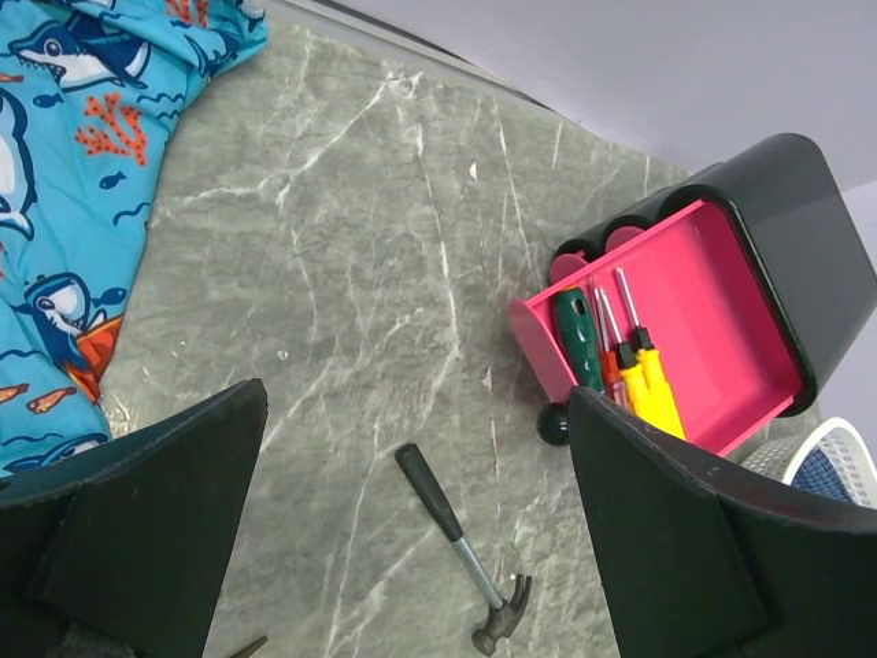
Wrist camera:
Question: If you push the yellow-handled screwdriver near (647, 355) sideways from its right side, as seen from the camera, does it move toward the gripper or away from the gripper?
Answer: toward the gripper

Question: To drop the yellow-handled screwdriver near (647, 355) out of the shot soonest, which way should the camera pan, right or left?
Answer: left

Question: Were the green-handled screwdriver near (573, 318) exchanged with an item placed at the very middle of the picture, in which direction, right or left, would the item be carried?
Answer: right

